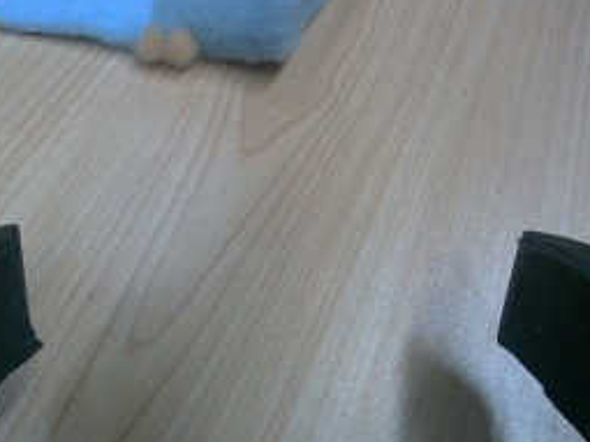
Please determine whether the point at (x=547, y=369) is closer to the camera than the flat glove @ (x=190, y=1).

Yes.

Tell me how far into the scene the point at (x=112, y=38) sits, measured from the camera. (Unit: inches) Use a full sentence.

Relative to the camera, the point at (x=112, y=38) sits at a depth of 5.9 inches.

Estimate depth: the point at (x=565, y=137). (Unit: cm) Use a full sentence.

The point at (x=565, y=137) has a depth from the camera of 14.9 centimetres.

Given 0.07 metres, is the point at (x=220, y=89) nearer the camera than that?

No.

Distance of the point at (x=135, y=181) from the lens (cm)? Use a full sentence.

From the viewpoint of this photo, the point at (x=135, y=181) is 12.7 centimetres away.

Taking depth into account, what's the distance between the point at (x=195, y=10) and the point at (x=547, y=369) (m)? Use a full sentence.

The point at (x=195, y=10) and the point at (x=547, y=369) sit about 0.125 metres from each other.

